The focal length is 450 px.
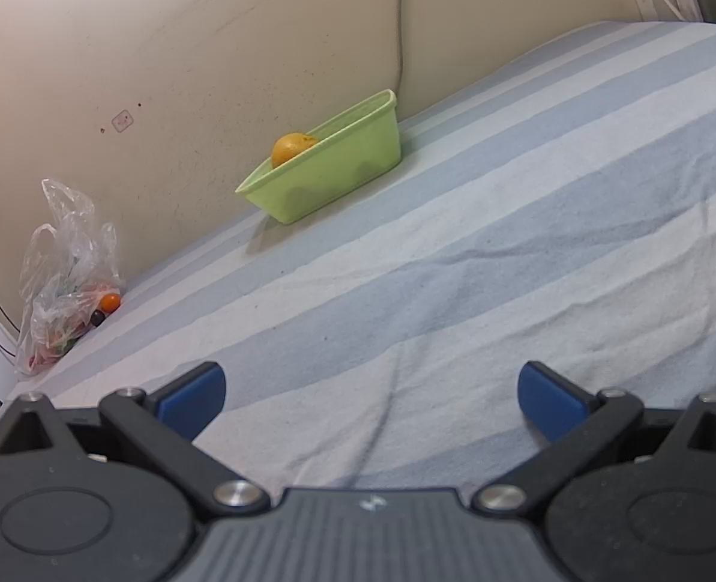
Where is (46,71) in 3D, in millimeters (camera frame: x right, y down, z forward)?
(-488, -327, 502)

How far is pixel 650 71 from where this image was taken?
10.40 inches

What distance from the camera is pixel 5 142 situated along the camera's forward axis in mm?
555

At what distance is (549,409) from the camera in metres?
0.11

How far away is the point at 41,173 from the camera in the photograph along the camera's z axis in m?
0.59

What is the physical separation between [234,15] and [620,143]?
1.639 ft

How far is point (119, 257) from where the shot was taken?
0.64 m

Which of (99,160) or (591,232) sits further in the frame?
(99,160)

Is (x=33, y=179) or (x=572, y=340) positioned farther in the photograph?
(x=33, y=179)

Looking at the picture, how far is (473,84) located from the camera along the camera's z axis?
513 mm

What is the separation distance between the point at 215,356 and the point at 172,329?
11.4 centimetres

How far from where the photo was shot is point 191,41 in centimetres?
50.4

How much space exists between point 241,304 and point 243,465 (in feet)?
0.53

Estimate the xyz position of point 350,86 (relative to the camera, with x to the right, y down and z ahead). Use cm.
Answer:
(-1.2, -27.0, 54.8)

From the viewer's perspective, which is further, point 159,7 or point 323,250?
point 159,7

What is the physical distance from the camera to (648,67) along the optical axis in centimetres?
26.9

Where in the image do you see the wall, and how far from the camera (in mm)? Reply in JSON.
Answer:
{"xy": [80, 24], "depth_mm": 470}

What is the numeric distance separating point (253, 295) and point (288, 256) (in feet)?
0.15
